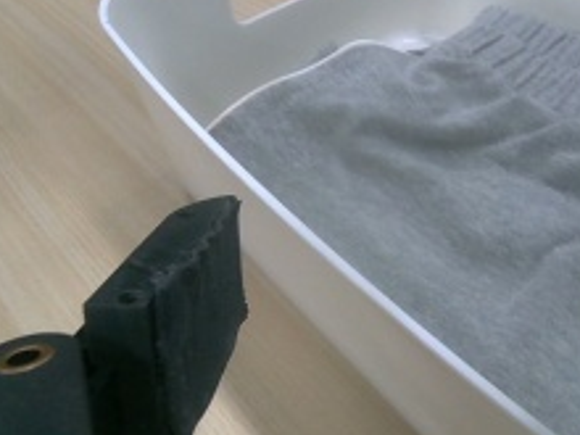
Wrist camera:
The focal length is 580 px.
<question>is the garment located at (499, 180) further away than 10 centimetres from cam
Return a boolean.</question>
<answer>true</answer>
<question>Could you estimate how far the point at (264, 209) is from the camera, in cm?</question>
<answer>approximately 15 centimetres</answer>
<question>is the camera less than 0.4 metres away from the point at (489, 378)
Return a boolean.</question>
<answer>true</answer>
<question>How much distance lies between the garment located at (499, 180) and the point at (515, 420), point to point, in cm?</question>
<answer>approximately 15 centimetres</answer>
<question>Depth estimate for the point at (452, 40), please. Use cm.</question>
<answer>approximately 25 centimetres</answer>
